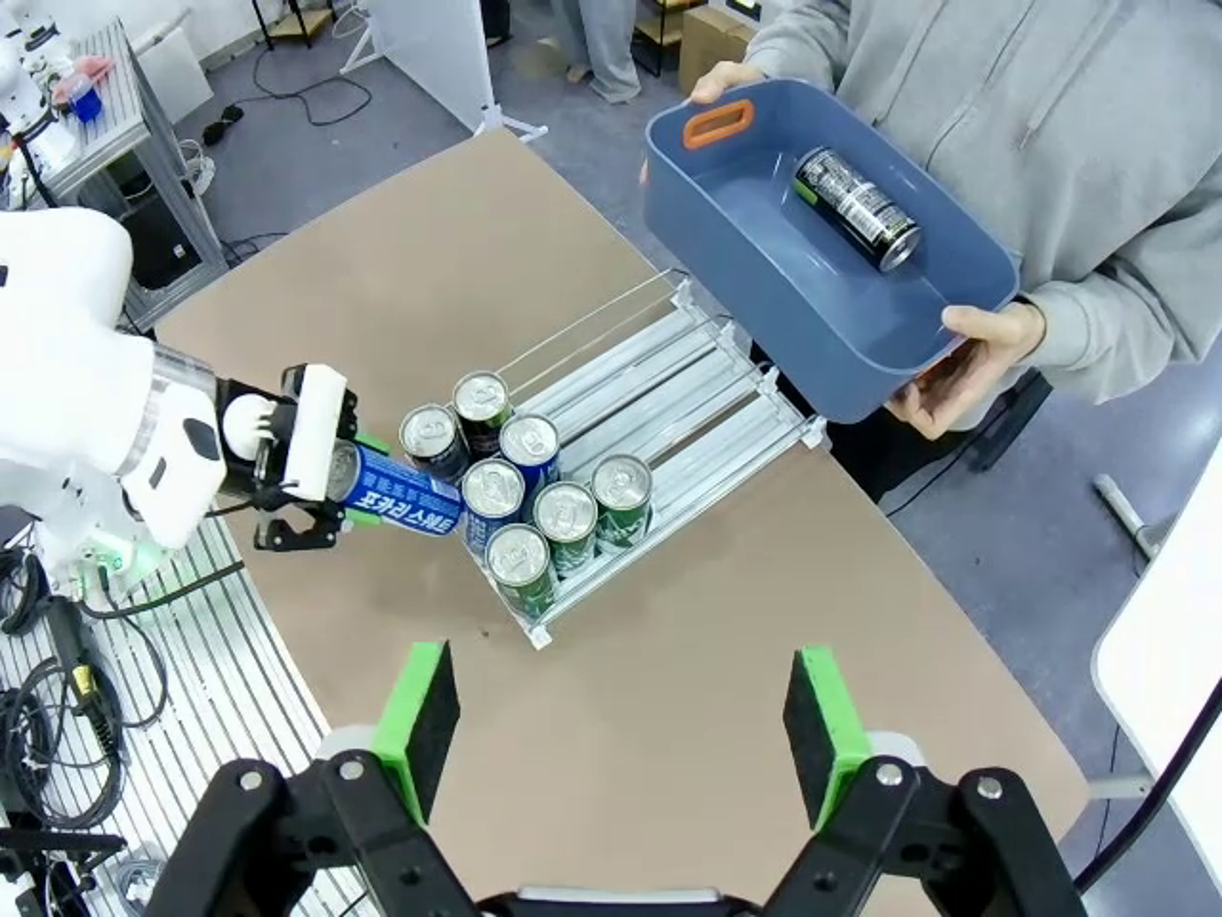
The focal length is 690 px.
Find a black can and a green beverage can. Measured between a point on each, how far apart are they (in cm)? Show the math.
Black can: at (850, 201), depth ≈ 52.7 cm
Green beverage can: at (566, 511), depth ≈ 55.5 cm
Gap across the image ≈ 35.3 cm
Depth gap = 55.5 - 52.7 = 2.8 cm
Total distance = sqrt(gap across the image^2 + depth gap^2) = sqrt(35.3^2 + 2.8^2) = 35.4 cm
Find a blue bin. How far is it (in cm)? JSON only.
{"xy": [728, 234], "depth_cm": 48.0}
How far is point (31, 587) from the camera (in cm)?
75.5
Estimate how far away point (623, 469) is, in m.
0.57
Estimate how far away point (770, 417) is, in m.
0.74
